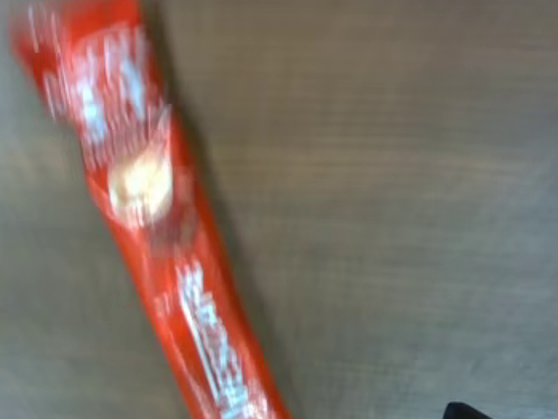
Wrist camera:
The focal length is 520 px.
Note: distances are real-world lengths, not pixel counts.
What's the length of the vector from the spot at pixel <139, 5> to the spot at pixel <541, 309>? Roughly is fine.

It's about 14 cm.

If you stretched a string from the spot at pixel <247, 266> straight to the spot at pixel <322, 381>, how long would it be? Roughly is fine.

They're about 4 cm apart.

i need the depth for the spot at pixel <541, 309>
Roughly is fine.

16 cm from the camera.

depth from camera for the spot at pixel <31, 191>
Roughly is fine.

Maybe 14 cm.

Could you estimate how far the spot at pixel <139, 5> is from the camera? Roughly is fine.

Maybe 13 cm.

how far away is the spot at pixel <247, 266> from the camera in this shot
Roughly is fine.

Maybe 15 cm.

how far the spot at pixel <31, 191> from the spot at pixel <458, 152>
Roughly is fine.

It comes to 12 cm.

